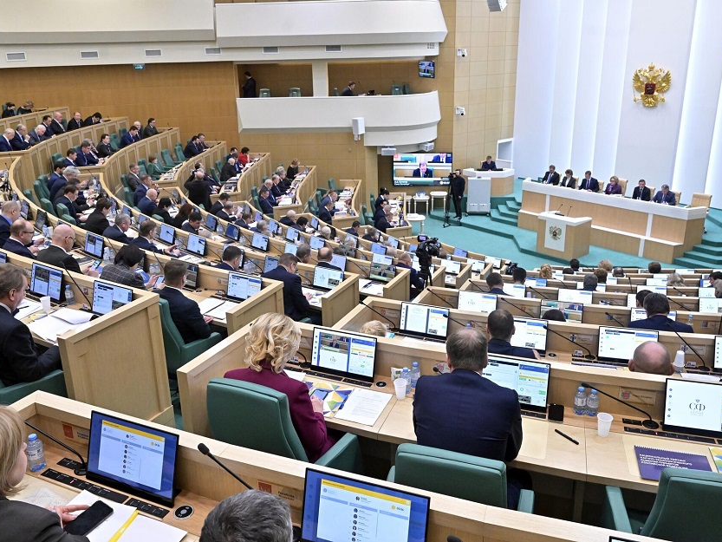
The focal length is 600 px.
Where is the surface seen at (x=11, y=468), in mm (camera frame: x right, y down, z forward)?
(-1086, 614, 1860)

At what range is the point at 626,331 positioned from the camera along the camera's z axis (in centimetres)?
454

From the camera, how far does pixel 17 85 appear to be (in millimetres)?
15210

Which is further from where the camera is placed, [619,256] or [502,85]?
[502,85]

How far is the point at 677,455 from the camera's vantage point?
310 cm

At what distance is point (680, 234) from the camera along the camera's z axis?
39.4 ft

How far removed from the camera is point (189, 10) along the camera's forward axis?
48.5 feet

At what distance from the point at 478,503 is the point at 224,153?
15023 millimetres

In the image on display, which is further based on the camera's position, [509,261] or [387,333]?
[509,261]

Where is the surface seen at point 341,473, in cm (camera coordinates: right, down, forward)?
(-7, 77, 228)

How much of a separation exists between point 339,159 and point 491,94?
539cm

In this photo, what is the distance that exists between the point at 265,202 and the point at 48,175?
399 cm

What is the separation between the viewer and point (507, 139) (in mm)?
18845

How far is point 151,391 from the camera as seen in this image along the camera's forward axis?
4350 mm

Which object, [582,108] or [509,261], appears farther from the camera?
[582,108]

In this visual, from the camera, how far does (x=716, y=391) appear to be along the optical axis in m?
3.28

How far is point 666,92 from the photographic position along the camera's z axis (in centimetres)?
1486

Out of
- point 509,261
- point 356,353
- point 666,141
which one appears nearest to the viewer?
point 356,353

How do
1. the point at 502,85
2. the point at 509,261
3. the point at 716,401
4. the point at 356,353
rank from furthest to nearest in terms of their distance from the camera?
the point at 502,85 > the point at 509,261 > the point at 356,353 > the point at 716,401

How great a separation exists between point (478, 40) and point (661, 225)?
7863mm

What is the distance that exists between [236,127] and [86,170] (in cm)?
610

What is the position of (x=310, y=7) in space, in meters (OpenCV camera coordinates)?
(-1.23, -6.45, 14.68)

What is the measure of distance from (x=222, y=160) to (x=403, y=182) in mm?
5073
